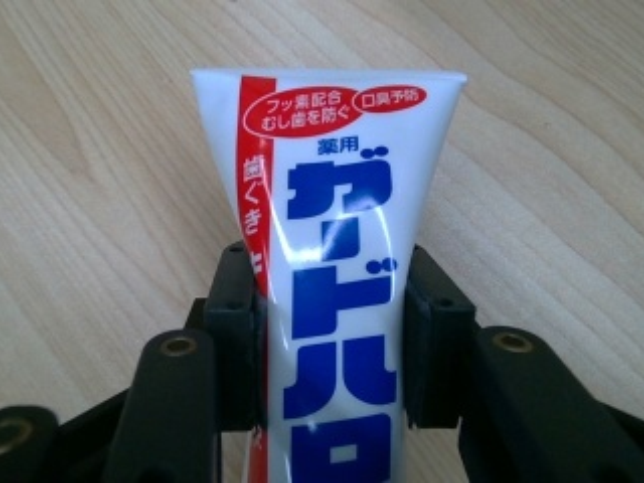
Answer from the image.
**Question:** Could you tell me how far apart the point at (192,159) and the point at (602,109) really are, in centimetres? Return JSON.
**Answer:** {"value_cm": 12.9}

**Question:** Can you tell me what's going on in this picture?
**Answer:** A black gripper holds a white toothpaste tube with blue and red Japanese lettering above a light wood-grain surface.

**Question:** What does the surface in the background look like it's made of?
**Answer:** Wood, or a wood-look material

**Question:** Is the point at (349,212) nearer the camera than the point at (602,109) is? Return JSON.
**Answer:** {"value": true}

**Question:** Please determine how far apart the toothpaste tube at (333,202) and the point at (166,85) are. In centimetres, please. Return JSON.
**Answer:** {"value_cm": 9.0}

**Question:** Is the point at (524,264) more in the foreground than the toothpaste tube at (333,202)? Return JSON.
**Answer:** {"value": false}

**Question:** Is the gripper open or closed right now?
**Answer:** It is closed around the tube.

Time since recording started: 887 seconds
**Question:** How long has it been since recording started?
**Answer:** 887 seconds

